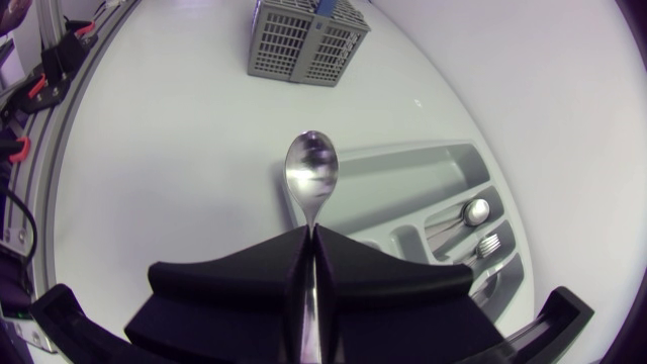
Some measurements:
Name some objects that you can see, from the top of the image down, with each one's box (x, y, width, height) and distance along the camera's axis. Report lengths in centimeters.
gray plastic cutlery basket: [248, 0, 122, 86]; 26.0 cm
gray cutlery tray: [317, 142, 207, 179]; 27.8 cm
silver metal fork: [458, 234, 43, 33]; 28.9 cm

